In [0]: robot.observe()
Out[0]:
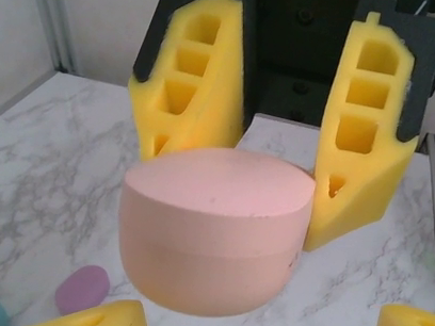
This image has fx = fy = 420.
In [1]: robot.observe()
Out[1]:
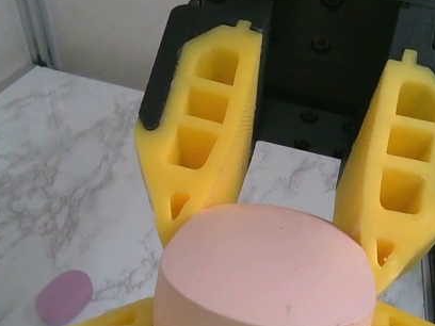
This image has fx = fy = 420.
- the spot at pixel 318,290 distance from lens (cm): 6.4
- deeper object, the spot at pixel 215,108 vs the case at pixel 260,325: spot at pixel 215,108
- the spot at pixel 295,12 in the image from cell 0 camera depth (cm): 14.7
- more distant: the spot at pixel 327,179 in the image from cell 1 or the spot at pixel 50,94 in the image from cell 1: spot at pixel 50,94 in the image from cell 1
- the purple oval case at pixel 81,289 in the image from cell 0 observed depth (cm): 44.4
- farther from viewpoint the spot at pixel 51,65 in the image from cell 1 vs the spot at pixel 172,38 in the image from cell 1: spot at pixel 51,65 in the image from cell 1
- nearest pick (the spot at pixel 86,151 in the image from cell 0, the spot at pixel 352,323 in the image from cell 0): spot at pixel 352,323 in the image from cell 0
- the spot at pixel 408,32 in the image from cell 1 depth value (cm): 10.7
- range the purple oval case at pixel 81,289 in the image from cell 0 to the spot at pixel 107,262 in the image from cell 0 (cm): 5.7
